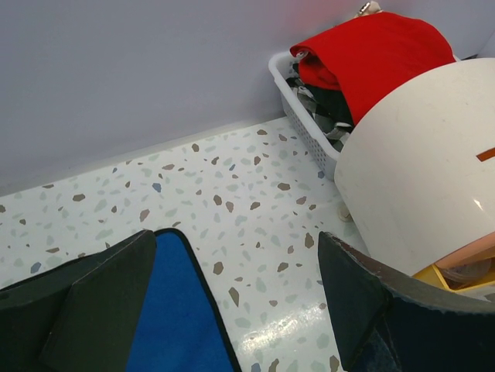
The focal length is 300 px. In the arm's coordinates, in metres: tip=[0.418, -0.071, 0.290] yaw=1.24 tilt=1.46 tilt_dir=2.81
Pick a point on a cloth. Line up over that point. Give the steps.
Cloth: at (365, 57)
Going straight down, the gripper lands at: (239, 337)
Gap right in the picture ≈ 0.183 m
Gap up in the picture ≈ 0.353 m
Picture right, in the arm's axes = (cos(yaw), sin(yaw)) = (cos(1.24), sin(1.24)) = (0.325, 0.946)
Picture up, in the arm's axes = (-sin(yaw), cos(yaw)) = (-0.946, 0.325)
Move = gap right * picture right + gap up * picture up = 0.183 * (0.325, 0.946) + 0.353 * (-0.946, 0.325) = (-0.274, 0.288) m
New position = tip + move = (0.418, -0.071) + (-0.274, 0.288) = (0.144, 0.217) m
Length of the move = sqrt((-0.274)^2 + 0.288^2) = 0.398 m
Lined up before the move (within 0.02 m)? 0.398 >= 0.02, so no
